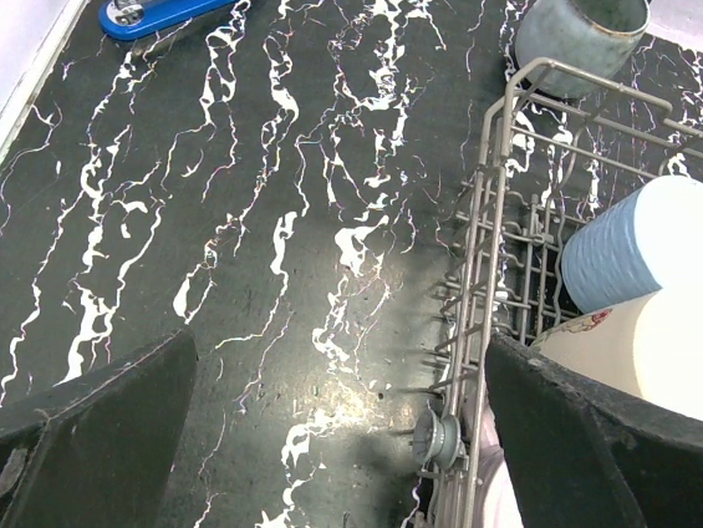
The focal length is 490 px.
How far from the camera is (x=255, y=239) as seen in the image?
362mm

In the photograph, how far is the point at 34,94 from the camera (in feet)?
1.198

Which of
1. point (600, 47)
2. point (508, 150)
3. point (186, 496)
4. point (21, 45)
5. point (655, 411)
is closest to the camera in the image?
point (655, 411)

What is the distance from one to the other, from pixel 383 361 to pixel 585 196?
249 millimetres

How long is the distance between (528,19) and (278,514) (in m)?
0.451

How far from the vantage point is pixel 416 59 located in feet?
1.509

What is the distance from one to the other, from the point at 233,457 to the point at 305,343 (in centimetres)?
8.8

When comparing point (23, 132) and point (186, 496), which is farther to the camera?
point (23, 132)

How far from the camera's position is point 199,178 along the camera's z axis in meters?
0.369

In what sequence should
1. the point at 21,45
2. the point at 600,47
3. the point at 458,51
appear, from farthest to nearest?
the point at 458,51
the point at 600,47
the point at 21,45

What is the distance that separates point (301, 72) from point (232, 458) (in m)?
0.315

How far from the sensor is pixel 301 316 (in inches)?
13.73

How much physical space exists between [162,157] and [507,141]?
24.9 centimetres

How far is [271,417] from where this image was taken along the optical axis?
0.320 m

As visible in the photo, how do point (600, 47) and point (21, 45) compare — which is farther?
point (600, 47)

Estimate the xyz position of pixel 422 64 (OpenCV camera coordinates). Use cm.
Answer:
(6.6, -18.5, 45.9)

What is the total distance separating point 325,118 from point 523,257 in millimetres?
201

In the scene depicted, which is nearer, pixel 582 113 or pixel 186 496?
pixel 186 496

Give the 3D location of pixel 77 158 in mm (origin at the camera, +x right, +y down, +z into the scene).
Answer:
(-201, -77, 354)

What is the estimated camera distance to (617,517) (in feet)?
0.244

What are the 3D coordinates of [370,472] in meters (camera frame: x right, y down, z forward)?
(0.012, 0.139, 0.321)

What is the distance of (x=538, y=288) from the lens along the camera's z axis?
39.7 centimetres

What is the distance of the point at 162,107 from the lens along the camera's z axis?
384 mm
